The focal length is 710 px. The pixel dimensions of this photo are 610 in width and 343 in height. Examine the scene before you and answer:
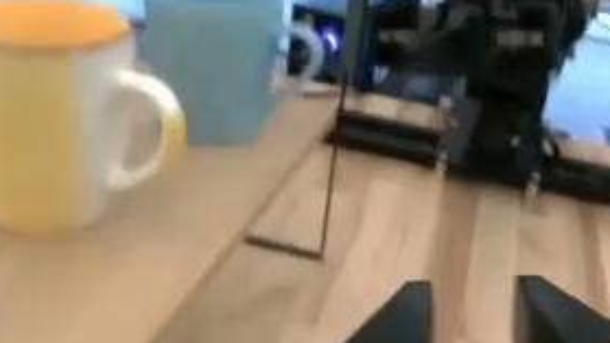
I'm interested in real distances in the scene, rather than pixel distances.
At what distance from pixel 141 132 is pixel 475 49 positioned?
0.338 meters

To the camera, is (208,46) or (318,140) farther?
(318,140)

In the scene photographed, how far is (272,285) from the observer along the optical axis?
0.608 meters

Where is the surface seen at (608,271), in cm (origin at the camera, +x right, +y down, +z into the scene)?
(30.5, 10.1, 67.3)

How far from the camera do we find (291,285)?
610 millimetres

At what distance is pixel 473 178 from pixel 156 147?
524 mm

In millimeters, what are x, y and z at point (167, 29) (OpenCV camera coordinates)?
(-82, -86, 450)

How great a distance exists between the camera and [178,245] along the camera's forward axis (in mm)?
381

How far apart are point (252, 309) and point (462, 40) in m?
0.287

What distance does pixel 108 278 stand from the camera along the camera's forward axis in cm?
35.1

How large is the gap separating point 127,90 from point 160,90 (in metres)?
0.016

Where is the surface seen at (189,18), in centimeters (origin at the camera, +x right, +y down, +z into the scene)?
(-6.8, -9.2, 44.2)

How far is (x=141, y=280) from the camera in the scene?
0.351 m

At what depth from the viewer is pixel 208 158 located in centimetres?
47.3

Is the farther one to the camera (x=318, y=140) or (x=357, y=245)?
(x=357, y=245)

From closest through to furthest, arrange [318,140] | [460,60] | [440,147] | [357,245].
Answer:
[318,140]
[460,60]
[357,245]
[440,147]

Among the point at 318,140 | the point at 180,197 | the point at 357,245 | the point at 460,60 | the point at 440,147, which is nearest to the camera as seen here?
the point at 180,197

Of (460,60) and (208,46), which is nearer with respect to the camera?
(208,46)

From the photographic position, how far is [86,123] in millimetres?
348

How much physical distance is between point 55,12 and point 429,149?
0.547 meters

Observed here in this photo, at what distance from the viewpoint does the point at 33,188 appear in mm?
356

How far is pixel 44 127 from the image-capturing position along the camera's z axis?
0.337 metres

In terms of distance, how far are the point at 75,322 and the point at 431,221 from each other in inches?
18.41
